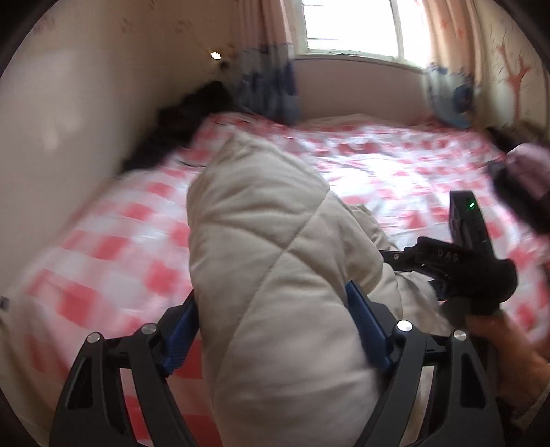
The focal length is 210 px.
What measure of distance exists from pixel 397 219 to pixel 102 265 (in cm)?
56.7

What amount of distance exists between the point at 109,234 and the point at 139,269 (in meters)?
0.095

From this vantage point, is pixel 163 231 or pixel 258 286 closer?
pixel 258 286

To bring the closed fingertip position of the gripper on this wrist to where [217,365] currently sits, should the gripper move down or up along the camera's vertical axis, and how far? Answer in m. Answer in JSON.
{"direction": "down", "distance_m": 0.021}

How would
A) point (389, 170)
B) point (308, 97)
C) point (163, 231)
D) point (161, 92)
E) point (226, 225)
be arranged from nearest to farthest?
point (226, 225) < point (163, 231) < point (389, 170) < point (161, 92) < point (308, 97)

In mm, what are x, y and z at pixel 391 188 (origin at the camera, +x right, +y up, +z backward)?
(326, 117, -523)

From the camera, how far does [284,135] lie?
2.732 feet

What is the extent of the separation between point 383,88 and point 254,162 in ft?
4.316

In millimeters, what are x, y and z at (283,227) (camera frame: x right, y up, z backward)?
(4, 1, -101)

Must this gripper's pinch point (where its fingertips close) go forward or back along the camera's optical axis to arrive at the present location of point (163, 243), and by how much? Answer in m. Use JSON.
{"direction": "forward", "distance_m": 0.218}

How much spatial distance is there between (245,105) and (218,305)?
1156 millimetres

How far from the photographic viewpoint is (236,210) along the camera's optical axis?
0.357ft

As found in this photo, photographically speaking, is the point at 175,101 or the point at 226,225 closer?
the point at 226,225

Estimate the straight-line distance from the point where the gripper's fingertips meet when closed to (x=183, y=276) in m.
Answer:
0.271

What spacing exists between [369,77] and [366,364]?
1.375 meters

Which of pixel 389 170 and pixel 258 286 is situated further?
pixel 389 170

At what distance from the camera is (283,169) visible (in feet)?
0.429

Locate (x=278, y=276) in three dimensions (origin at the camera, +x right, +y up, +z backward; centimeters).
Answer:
(0.1, -1.9, -8.7)

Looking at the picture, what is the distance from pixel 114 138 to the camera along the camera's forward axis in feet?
1.930

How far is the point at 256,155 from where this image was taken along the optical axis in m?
0.138

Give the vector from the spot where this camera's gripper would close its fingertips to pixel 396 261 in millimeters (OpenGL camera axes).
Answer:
(113, 6, -42)

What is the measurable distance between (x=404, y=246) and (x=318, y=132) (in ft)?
2.358

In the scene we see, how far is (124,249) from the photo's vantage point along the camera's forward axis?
278 millimetres

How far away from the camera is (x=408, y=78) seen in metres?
0.861

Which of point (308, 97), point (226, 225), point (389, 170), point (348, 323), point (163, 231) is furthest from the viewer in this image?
point (308, 97)

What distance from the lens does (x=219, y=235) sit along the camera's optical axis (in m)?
0.104

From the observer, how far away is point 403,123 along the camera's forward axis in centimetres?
103.6
